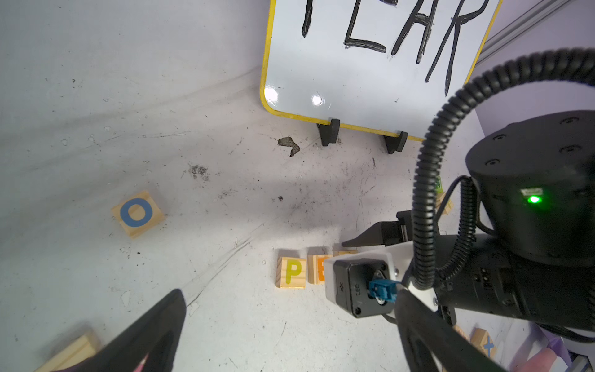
Depth-wise, along the approach, the orange-lettered block located at (315, 260) lies in front of the fingers by 118 millimeters.
To line up with the orange-lettered block located at (315, 260), the gripper must shift right.
